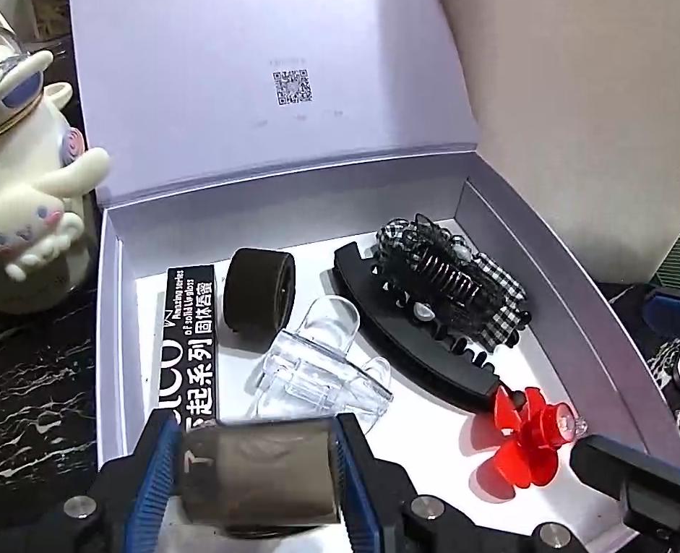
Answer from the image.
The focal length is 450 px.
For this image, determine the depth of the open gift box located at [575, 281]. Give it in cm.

20.5 cm

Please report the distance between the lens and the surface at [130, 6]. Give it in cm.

19.0 cm

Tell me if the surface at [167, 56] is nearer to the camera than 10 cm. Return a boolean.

False

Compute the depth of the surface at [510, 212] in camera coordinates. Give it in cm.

24.4 cm

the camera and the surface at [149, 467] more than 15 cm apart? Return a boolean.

False

